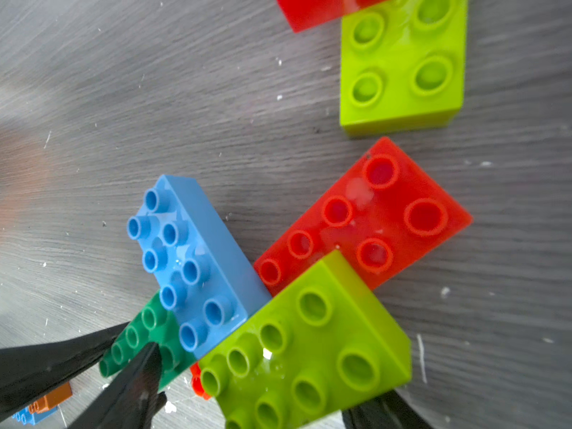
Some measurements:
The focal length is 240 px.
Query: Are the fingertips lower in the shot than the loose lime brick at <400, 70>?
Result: yes
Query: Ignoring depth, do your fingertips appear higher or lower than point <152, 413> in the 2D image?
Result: higher
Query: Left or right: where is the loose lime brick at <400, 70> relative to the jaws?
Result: right
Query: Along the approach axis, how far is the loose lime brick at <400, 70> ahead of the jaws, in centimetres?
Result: 2 cm
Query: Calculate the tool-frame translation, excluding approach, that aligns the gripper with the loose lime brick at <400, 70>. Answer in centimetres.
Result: 4 cm right / 9 cm up
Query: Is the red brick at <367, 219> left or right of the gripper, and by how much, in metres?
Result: 0.03 m right
